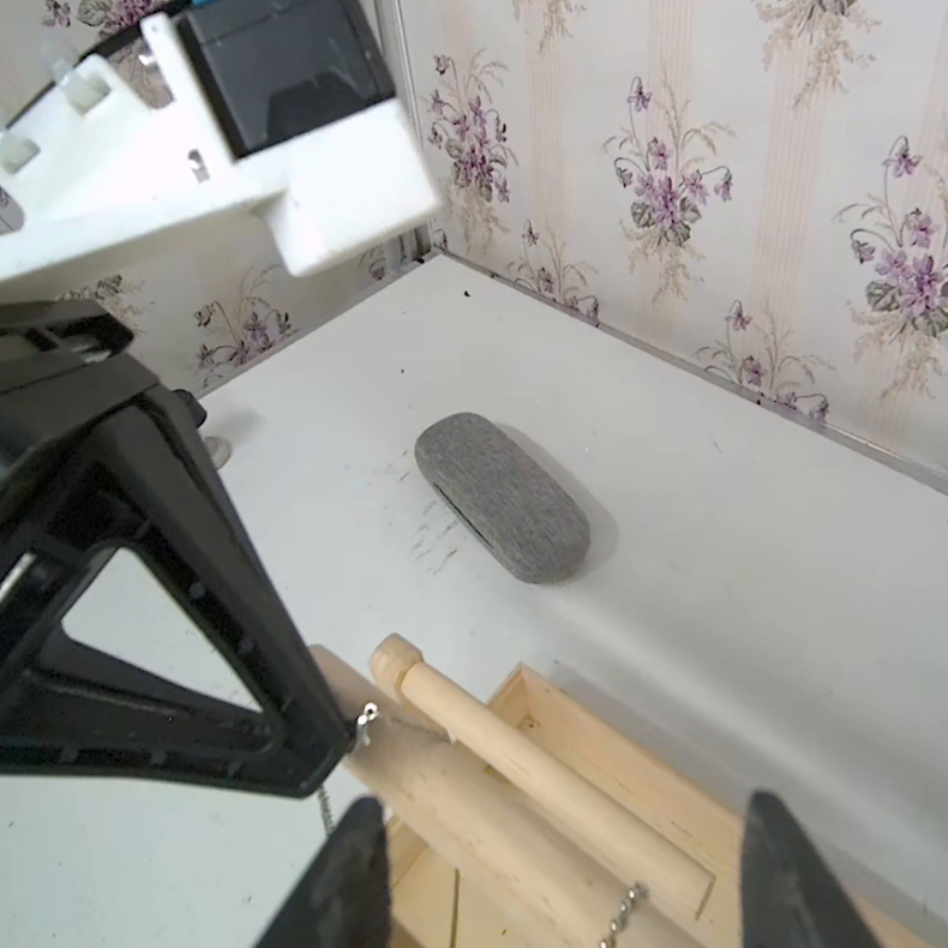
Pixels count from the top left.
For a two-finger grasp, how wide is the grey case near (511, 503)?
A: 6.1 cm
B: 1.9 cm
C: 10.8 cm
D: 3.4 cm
A
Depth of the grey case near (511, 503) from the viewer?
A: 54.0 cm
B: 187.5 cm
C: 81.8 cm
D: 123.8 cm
A
